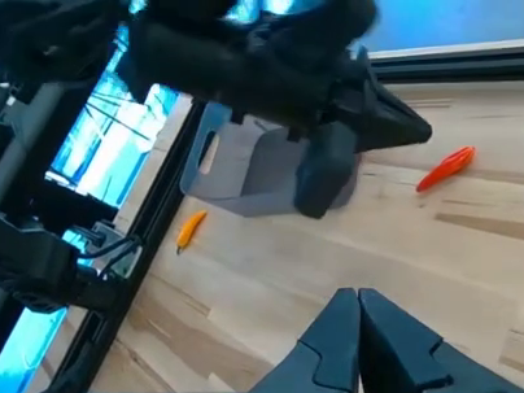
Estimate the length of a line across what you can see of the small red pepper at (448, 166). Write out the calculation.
Actual span ≈ 5.7 cm
Edges: (416, 186), (475, 150)
Apparent span = sqrt((475 - 416)^2 + (186 - 150)^2) = 69 px
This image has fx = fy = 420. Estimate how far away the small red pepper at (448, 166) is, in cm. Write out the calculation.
Distance from the camera = focal length * actual span / apparent span = 420 * 5.7 / 69 = 34.7 cm
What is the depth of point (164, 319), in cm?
54.5
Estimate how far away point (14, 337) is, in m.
0.810
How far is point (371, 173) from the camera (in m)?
0.427
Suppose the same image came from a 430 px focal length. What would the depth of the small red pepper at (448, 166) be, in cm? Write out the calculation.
Distance from the camera = focal length * actual span / apparent span = 430 * 5.7 / 69 = 35.5 cm
